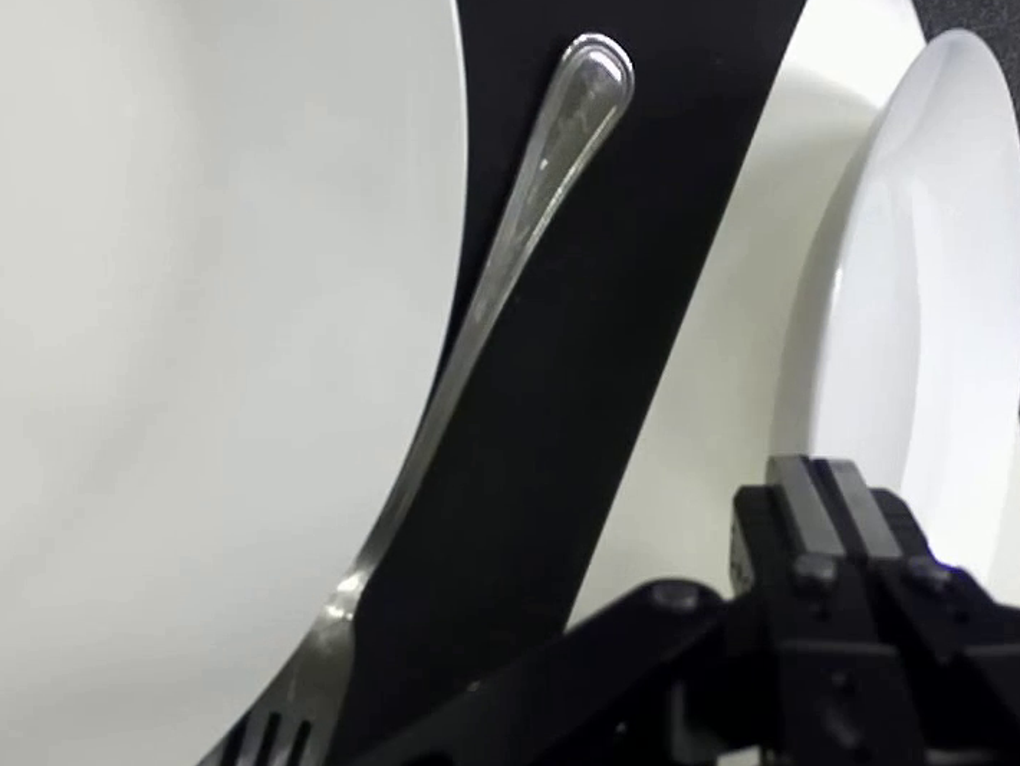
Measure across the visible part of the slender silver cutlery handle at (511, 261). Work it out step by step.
Physical span ~ 13.0 cm
Edges: (347, 617), (613, 40)
Apparent span = sqrt((613 - 347)**2 + (617 - 40)**2) = 635 px
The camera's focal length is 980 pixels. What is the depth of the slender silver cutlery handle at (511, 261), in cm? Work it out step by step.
Depth = focal length * physical span / apparent span = 980 * 13.0 / 635 = 20.1 cm
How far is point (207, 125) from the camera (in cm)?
15.2
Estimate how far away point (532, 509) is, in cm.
21.9
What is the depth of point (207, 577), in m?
0.158
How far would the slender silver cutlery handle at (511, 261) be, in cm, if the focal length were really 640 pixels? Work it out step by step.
Depth = focal length * physical span / apparent span = 640 * 13.0 / 635 = 13.1 cm
